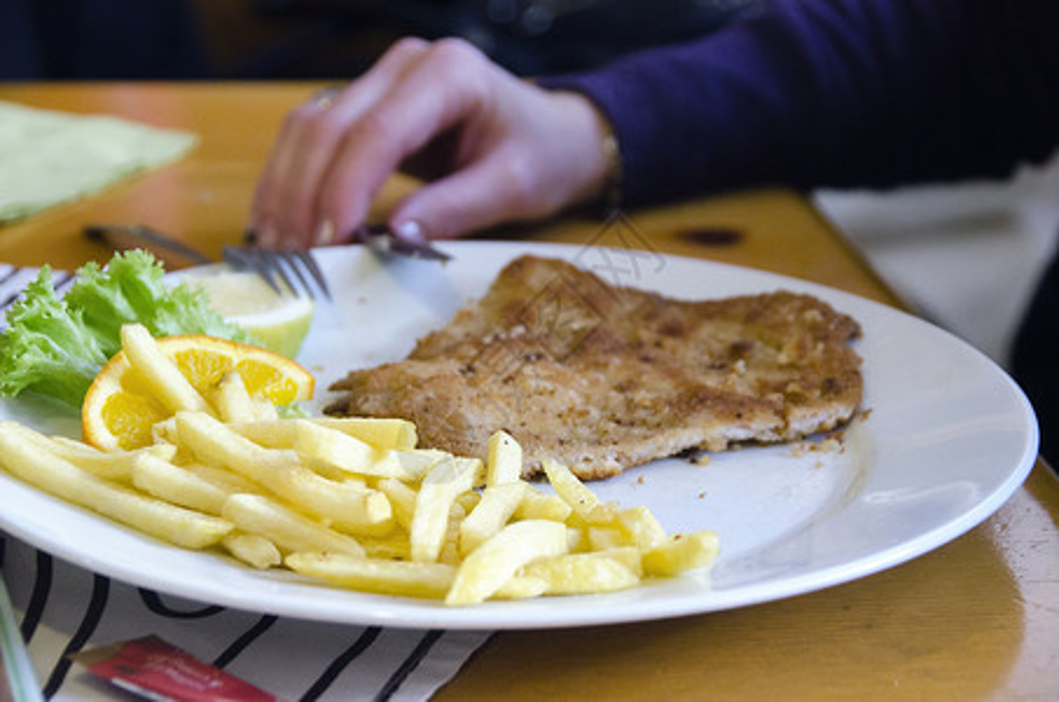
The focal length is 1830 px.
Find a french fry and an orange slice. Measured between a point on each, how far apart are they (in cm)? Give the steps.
French fry: at (288, 476), depth ≈ 46.6 cm
Orange slice: at (202, 368), depth ≈ 53.6 cm
Difference in the image plane ≈ 4.4 cm
Depth difference = 53.6 − 46.6 = 7.0 cm
Distance = √(difference in the image plane² + depth difference²) = √(4.4² + 7.0²) = 8.3 cm
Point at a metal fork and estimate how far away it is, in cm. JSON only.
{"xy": [281, 270], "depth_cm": 64.6}
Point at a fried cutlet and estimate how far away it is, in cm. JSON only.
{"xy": [618, 373], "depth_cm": 57.8}
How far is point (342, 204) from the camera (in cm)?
70.1
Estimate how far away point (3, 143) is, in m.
0.809
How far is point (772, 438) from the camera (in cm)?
55.2
